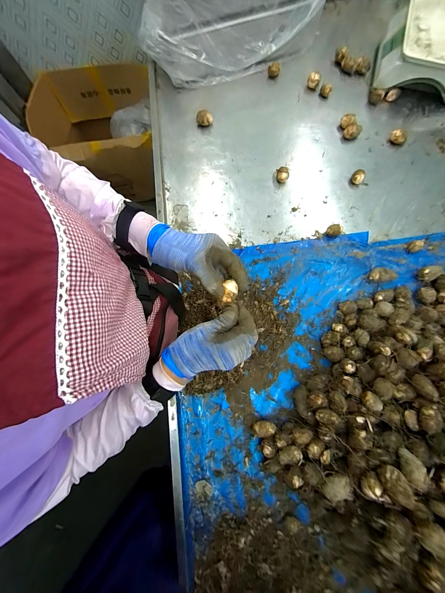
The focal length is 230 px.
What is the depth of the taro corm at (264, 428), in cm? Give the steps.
Edge pixels: (252, 429), (276, 429)
Actual span ≈ 5.8 cm
Apparent span = 276 - 252 = 24 px
Distance = focal length · actual span / apparent span = 230 · 5.8 / 24 = 55.6 cm
